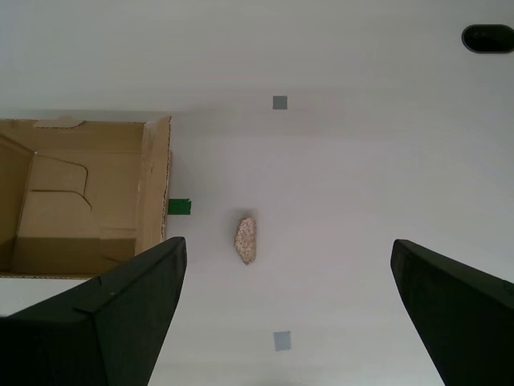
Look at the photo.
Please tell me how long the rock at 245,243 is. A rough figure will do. ~3 in
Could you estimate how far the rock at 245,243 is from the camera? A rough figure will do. ~18 in
